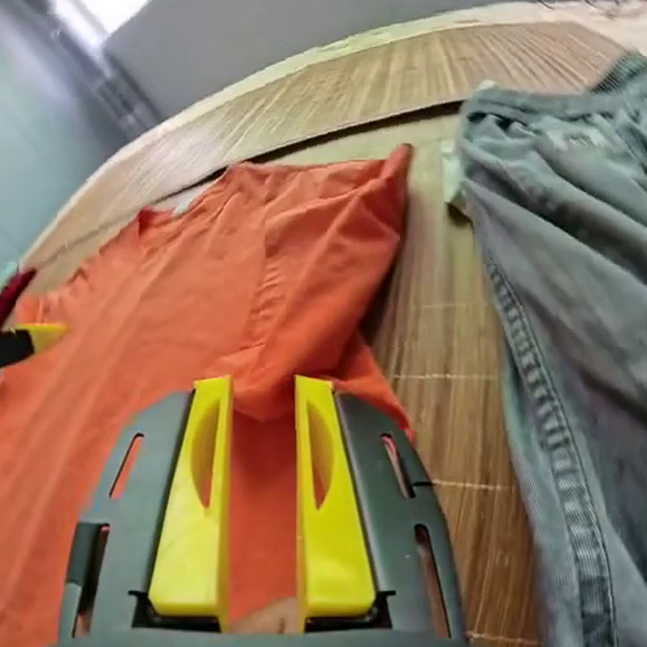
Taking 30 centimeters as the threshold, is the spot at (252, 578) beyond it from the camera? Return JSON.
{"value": false}

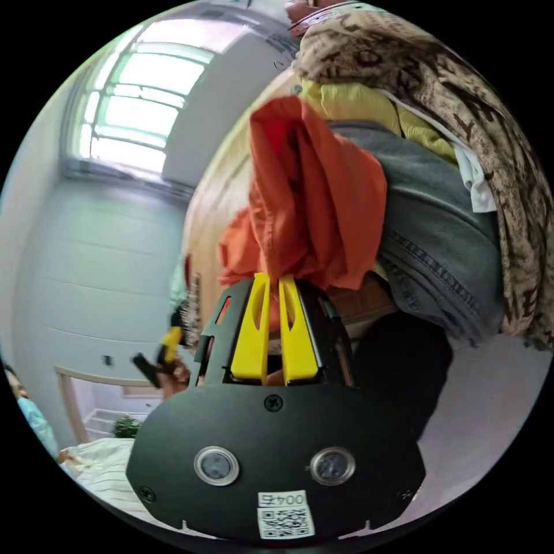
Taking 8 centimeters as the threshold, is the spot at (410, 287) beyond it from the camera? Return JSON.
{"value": true}

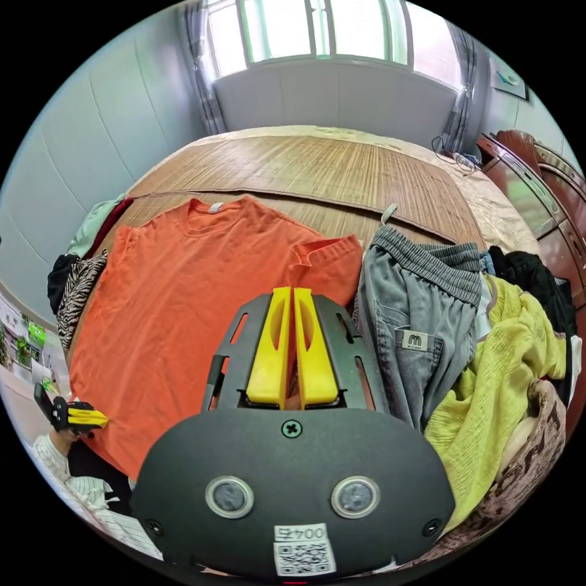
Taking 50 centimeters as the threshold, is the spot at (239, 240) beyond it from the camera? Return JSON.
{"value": false}

